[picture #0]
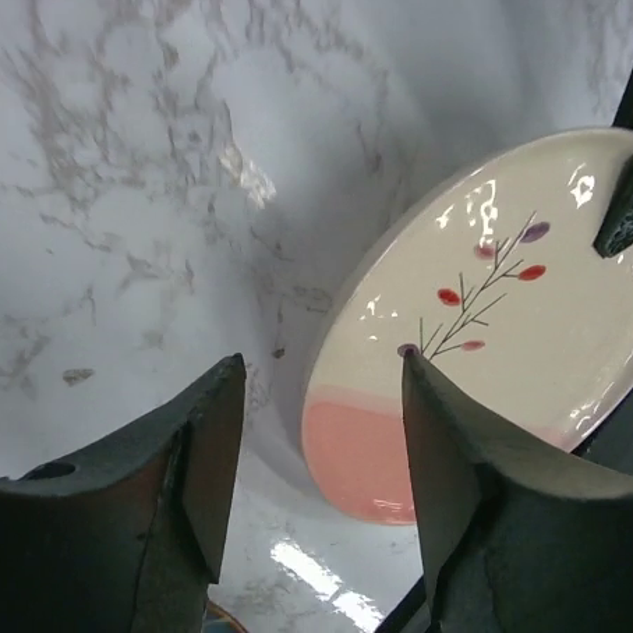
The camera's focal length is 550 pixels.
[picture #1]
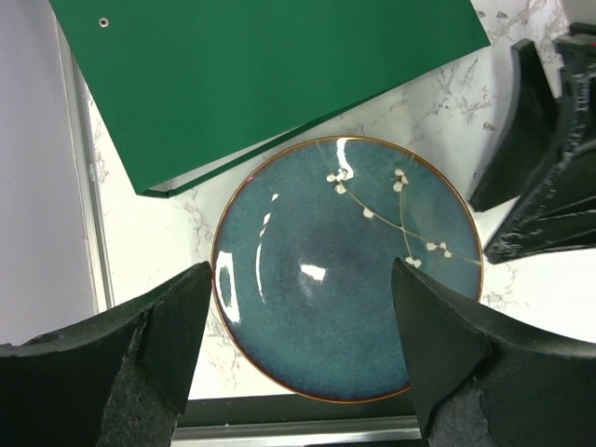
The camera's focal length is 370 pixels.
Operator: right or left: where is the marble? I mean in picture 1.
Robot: Right
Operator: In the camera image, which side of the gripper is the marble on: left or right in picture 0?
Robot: Left
